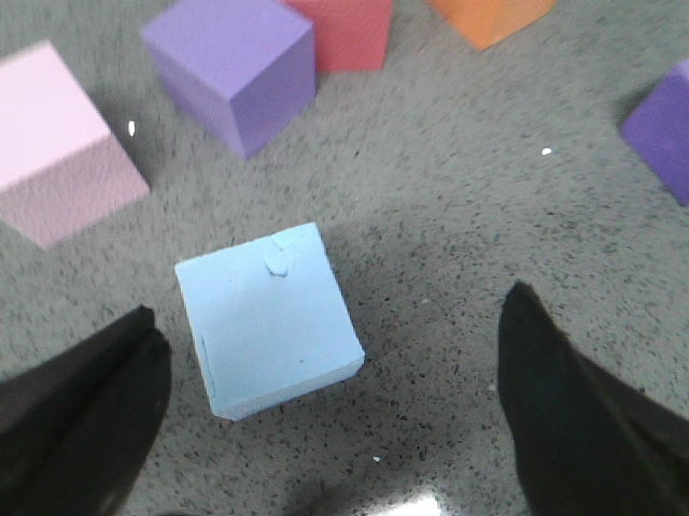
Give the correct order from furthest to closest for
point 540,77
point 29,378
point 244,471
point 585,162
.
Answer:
point 540,77
point 585,162
point 244,471
point 29,378

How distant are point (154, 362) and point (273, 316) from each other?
11.2cm

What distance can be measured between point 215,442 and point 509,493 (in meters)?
0.14

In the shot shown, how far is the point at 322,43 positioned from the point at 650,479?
27.6 cm

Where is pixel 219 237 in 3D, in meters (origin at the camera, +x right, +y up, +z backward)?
(-0.067, -0.002, -0.280)

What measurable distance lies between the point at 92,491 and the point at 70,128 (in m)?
0.20

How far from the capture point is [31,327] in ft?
0.84

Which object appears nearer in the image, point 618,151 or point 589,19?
point 618,151

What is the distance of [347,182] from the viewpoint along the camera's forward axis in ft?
0.97

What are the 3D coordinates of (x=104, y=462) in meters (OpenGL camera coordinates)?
(-0.036, -0.034, -0.079)

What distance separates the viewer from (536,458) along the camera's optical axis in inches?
3.55

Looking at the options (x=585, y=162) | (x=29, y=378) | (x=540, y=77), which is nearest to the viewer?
(x=29, y=378)

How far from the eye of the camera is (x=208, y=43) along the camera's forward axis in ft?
0.83

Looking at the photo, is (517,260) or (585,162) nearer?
(517,260)

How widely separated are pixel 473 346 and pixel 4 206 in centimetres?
22.4

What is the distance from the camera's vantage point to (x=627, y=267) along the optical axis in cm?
28.3

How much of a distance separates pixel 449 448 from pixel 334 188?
144 millimetres

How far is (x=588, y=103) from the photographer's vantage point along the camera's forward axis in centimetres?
32.1

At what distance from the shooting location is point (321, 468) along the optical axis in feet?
0.79

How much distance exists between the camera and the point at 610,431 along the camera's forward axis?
7.2cm

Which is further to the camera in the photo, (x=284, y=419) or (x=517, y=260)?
(x=517, y=260)

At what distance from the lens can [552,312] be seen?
0.894 feet

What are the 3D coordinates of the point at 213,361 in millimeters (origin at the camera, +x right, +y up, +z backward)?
(-49, -48, -198)
